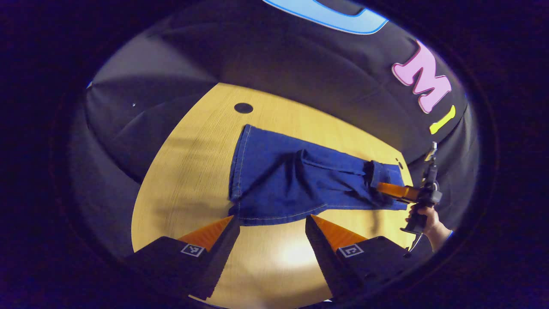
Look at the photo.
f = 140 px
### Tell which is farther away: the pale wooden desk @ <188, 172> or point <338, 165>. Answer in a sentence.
Of the pale wooden desk @ <188, 172> and point <338, 165>, the more remote from the camera is point <338, 165>.

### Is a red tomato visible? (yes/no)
No

